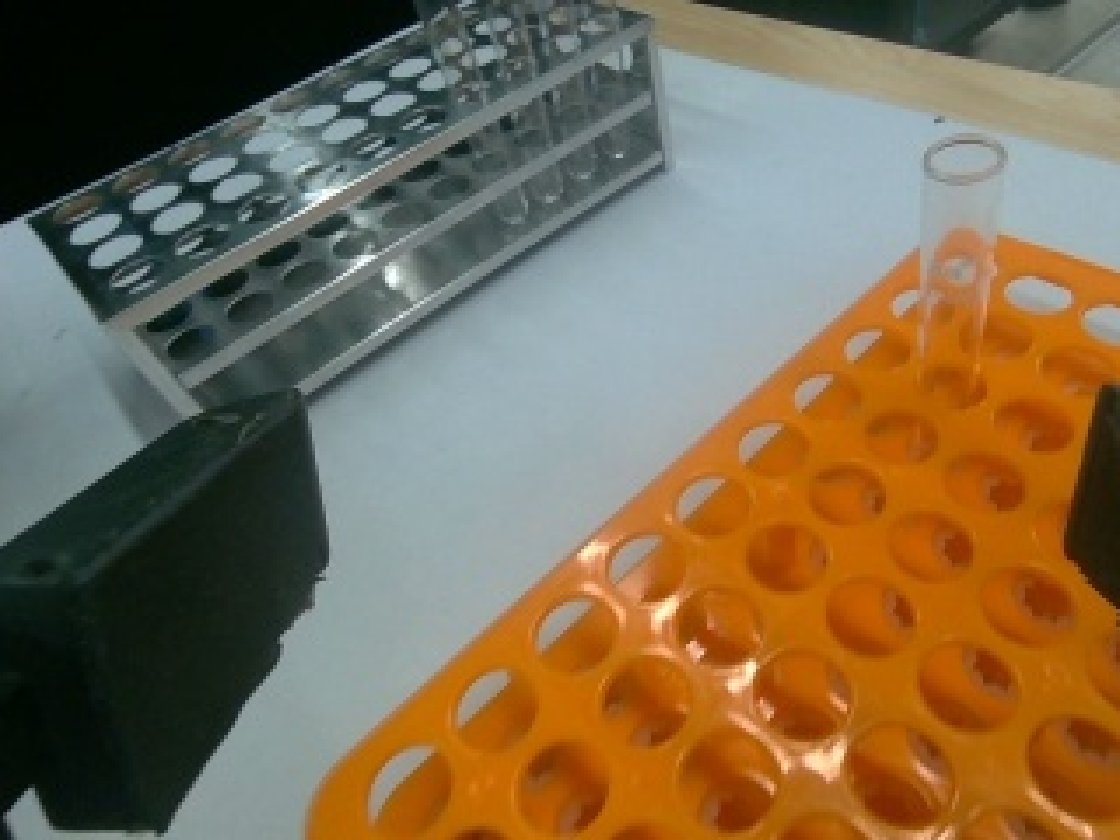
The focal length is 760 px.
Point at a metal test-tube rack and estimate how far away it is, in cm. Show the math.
Position in the image: (344, 166)
Opposite edges: (114, 331), (657, 63)
Apparent size = sqrt((657 - 114)^2 + (331 - 63)^2) = 606 px
Physical size: about 24.0 cm
Depth = focal length * physical size / apparent size = 760 * 24.0 / 606 = 30.1 cm
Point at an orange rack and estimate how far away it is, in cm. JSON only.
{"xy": [824, 656], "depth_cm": 15.5}
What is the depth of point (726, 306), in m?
0.305
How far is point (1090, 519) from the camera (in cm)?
8.1
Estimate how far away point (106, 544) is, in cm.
5.8
